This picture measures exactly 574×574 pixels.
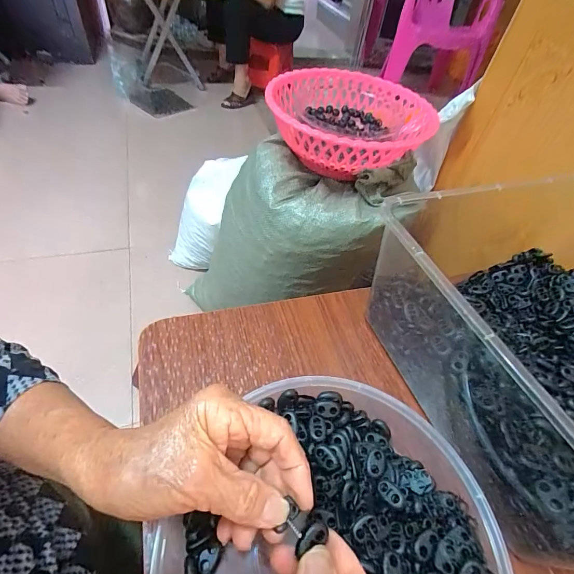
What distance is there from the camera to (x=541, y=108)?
0.503 m

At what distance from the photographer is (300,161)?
619 mm

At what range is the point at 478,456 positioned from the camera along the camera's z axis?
0.873 feet

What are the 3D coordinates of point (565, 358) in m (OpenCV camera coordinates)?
(0.285, 0.073, 0.349)

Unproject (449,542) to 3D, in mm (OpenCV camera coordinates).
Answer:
(106, 167, 223)

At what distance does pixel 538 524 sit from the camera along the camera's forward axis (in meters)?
0.232

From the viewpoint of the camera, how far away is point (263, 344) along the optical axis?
1.178 ft

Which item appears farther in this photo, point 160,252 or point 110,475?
point 160,252

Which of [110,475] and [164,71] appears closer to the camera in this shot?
[110,475]

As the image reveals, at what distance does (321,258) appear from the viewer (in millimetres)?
615

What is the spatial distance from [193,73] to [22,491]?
212.5 cm

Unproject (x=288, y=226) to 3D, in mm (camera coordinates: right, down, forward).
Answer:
(3, -106, 595)

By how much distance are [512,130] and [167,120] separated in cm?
167.6

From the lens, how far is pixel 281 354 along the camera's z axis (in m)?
0.355

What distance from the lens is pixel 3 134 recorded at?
1581mm

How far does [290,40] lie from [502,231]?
7.913 feet

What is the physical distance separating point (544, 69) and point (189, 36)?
231.7 cm

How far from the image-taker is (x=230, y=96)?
1930 mm

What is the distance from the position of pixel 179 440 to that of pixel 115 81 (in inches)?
85.01

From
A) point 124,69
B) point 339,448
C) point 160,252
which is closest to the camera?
point 339,448

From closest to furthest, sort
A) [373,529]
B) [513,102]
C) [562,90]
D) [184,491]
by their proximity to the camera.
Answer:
[184,491] → [373,529] → [562,90] → [513,102]

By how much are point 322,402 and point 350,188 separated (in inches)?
17.70

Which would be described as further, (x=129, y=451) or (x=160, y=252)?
(x=160, y=252)
